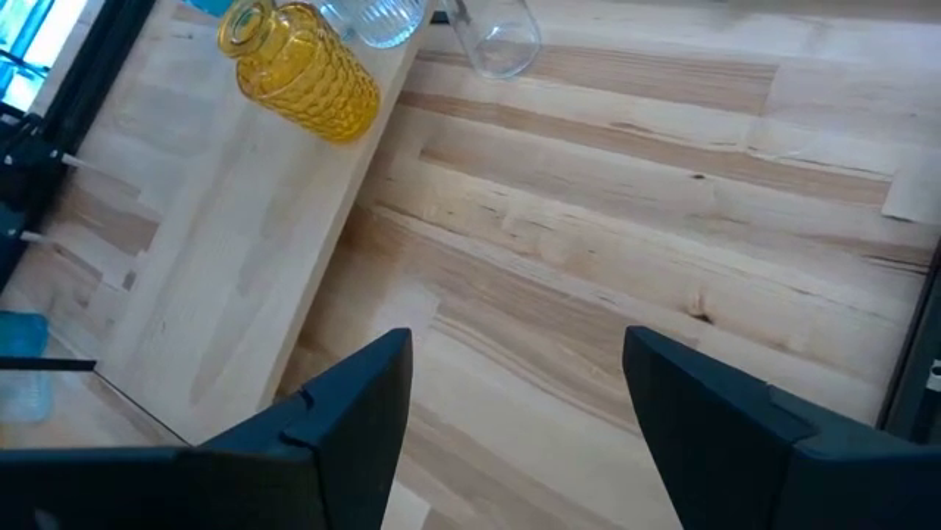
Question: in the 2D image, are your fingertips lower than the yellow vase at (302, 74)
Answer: Yes.

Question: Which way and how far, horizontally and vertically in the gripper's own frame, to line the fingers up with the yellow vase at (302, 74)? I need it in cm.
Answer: You'd move 12 cm to the left and 6 cm up.

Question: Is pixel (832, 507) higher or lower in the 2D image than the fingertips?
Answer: Pixel (832, 507) is lower in the 2D image.

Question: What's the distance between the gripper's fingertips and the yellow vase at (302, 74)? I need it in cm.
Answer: Close to 26 cm.

